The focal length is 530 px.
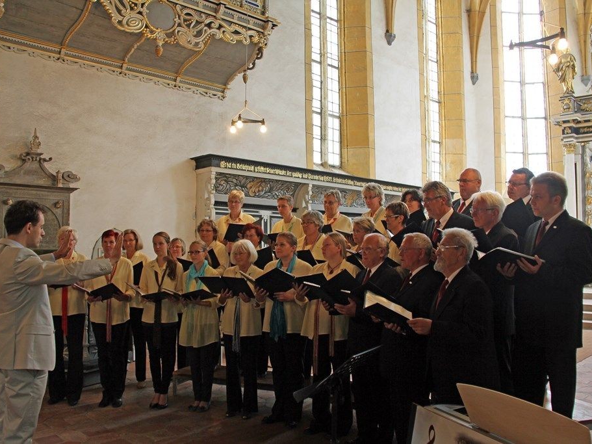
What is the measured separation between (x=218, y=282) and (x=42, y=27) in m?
4.88

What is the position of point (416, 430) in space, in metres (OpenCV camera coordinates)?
(0.42, 0.72, 1.84)

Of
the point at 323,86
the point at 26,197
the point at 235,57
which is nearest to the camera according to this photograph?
the point at 26,197

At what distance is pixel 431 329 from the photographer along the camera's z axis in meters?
2.77

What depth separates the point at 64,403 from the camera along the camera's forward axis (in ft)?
15.3

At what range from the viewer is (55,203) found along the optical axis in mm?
6882

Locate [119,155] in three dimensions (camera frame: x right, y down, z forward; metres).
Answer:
(-2.63, -0.99, 7.81)

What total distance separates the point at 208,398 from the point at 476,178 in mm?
2927

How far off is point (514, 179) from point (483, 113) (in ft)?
42.8

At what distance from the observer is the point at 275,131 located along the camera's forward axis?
33.2ft

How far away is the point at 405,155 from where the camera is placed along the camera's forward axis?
1348cm

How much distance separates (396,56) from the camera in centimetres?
1331

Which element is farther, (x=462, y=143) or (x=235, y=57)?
(x=462, y=143)

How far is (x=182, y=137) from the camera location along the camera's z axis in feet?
28.2

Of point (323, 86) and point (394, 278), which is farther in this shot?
point (323, 86)

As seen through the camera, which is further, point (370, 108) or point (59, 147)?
point (370, 108)

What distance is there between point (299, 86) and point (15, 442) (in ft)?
29.4

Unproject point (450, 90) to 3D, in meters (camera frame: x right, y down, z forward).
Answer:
(4.53, -3.85, 15.59)

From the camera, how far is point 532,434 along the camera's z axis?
143 cm

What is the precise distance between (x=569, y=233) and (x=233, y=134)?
697 centimetres

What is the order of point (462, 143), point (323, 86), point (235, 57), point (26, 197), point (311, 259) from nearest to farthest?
point (311, 259), point (26, 197), point (235, 57), point (323, 86), point (462, 143)

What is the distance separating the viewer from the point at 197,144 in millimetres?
8805

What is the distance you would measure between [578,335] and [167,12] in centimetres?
653
